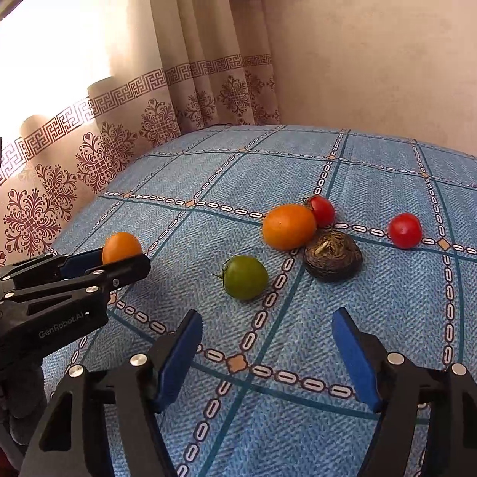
For the red tomato @ <321, 210> to end up where the green tomato @ <245, 277> is, the camera-frame move is 5.7 cm left, 4.9 cm down and 3.4 cm back.
To place the dark wrinkled fruit @ <332, 256> at the green tomato @ <245, 277>, the robot would have to move it horizontally to the left in the image.
